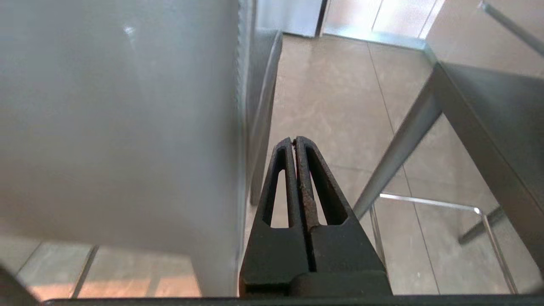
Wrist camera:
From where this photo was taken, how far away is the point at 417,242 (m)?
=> 0.883 m.
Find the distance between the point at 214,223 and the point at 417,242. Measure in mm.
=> 890 mm.
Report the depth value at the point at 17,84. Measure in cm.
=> 11.1 cm.
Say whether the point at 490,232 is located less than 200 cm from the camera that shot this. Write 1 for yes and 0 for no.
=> 1
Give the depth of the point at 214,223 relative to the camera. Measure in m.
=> 0.187 m.
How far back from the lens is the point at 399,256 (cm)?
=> 84.2 cm.
